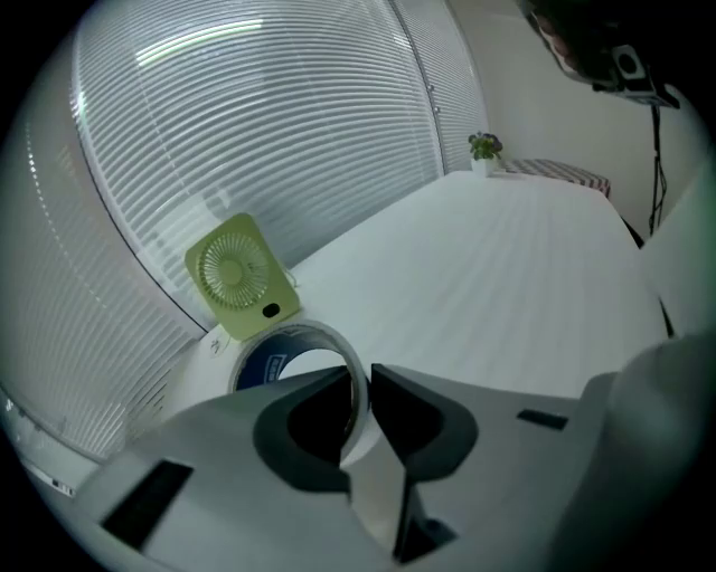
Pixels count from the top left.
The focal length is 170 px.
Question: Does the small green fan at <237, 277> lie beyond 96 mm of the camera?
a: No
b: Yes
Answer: b

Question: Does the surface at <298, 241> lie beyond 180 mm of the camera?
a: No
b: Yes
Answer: b

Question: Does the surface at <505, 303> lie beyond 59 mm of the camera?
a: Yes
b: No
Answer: a

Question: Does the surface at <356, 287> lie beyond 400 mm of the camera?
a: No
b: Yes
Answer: a

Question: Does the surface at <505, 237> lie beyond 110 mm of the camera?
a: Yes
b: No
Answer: a

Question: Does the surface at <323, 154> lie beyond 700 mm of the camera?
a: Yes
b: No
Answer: b

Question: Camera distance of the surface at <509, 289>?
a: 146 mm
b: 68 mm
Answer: a

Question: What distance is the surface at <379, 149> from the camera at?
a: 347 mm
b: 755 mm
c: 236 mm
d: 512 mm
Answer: a

